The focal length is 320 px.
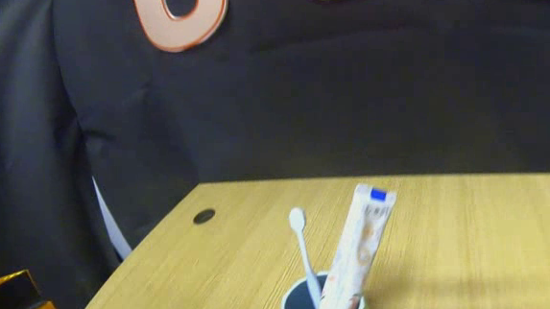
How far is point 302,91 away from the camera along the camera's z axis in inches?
19.60

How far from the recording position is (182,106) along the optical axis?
64.1 centimetres

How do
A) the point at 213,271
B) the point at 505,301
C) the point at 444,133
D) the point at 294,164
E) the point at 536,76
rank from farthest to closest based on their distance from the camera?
the point at 294,164
the point at 213,271
the point at 444,133
the point at 536,76
the point at 505,301

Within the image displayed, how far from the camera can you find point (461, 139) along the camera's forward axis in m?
0.424

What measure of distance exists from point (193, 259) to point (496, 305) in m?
0.499

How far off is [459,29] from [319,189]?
414mm

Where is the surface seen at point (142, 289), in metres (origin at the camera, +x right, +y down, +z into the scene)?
(-0.275, 0.266, 0.504)

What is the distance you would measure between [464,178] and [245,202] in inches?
17.44

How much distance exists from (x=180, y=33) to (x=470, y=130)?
0.541 metres

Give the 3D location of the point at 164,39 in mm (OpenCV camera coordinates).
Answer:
(-235, -260, 550)

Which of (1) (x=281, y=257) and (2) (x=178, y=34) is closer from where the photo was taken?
(1) (x=281, y=257)

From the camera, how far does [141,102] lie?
0.687m

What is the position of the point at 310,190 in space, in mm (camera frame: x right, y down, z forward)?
(70, 81, 607)

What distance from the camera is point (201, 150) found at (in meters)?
0.706

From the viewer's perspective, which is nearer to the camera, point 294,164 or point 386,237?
point 386,237

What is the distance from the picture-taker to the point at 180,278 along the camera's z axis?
49.3 centimetres

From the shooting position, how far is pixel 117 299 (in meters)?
0.501

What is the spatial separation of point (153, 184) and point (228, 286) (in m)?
0.436

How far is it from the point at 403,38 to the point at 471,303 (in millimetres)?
397

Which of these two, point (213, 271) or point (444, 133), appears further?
point (213, 271)

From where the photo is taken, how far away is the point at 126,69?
649 mm

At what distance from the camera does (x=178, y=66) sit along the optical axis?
22.73 inches

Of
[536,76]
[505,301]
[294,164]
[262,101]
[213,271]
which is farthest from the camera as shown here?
[294,164]
